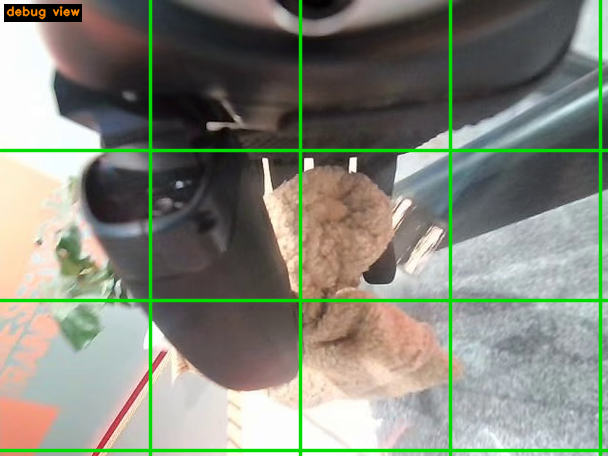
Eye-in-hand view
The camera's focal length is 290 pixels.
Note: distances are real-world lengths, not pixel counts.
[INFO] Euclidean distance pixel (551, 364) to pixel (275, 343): 7.3 inches
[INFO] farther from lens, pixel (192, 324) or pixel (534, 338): pixel (534, 338)
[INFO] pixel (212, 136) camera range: 2.3 inches
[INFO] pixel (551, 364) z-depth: 6.6 inches
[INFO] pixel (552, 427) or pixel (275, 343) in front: pixel (275, 343)
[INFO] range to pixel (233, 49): 1.8 inches
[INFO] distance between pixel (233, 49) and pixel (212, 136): 0.7 inches
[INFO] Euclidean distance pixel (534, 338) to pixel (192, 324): 8.3 inches
